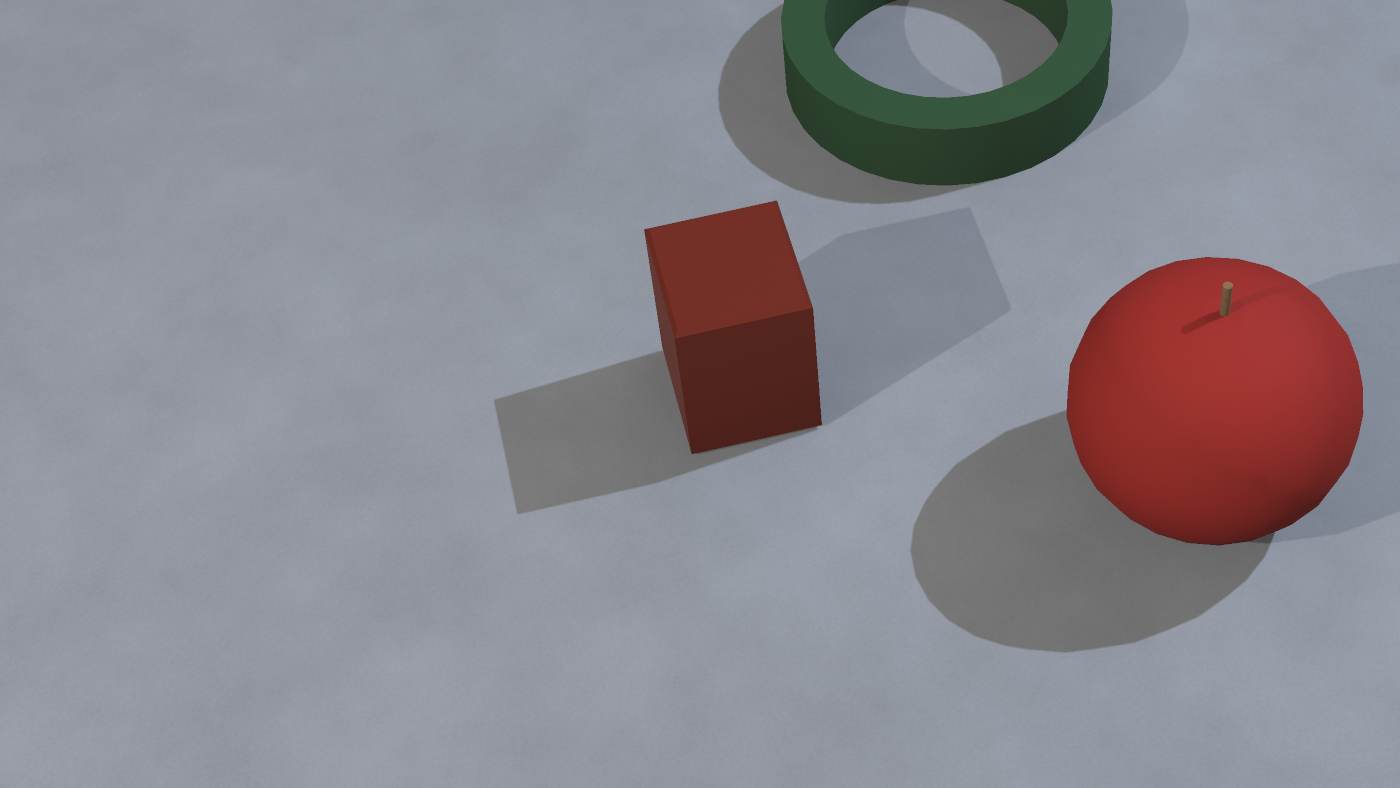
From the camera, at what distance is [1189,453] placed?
1.877 feet

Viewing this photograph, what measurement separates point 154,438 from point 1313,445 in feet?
1.074

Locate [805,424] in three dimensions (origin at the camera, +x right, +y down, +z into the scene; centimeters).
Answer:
(3.0, 0.9, 65.2)

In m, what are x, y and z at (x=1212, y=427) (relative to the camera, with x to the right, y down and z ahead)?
(0.126, 0.008, 0.569)

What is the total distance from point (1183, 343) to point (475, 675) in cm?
20.3

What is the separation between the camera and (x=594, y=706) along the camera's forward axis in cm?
60.3

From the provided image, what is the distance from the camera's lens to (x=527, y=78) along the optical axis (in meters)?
0.759

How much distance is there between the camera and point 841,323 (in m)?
0.679

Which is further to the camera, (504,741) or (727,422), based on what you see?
(727,422)

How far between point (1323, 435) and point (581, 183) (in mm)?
256

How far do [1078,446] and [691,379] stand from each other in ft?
0.346

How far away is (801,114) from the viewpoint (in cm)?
72.9

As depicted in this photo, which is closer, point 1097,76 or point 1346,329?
point 1346,329

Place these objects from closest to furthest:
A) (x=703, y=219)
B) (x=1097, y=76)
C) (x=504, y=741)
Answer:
(x=504, y=741), (x=703, y=219), (x=1097, y=76)

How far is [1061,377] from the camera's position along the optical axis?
659mm

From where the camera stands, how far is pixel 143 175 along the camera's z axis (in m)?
0.745

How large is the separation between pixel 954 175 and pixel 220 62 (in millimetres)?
253

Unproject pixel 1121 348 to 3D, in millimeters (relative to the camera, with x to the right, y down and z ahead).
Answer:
(106, -12, 584)

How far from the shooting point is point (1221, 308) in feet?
1.889

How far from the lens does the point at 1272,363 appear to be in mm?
570

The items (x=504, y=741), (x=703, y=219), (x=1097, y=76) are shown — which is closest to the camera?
(x=504, y=741)

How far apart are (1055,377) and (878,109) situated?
103mm
